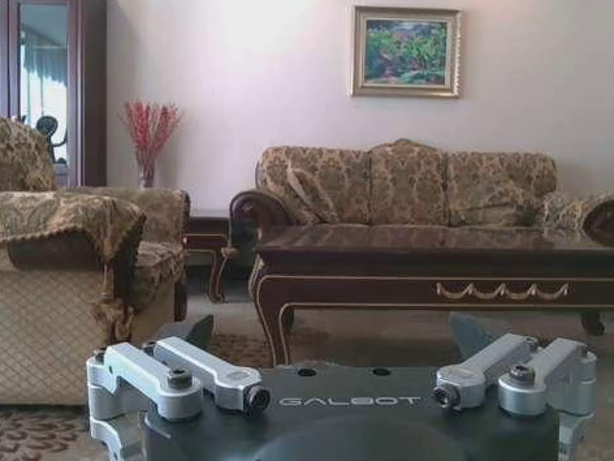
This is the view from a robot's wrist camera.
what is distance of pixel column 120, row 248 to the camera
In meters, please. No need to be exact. 1.37
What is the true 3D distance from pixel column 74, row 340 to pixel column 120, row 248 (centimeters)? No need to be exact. 30
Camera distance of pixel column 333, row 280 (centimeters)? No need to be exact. 164
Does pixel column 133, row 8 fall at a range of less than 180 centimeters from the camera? no
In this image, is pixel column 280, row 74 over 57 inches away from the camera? yes
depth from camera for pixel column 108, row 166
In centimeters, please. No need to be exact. 350
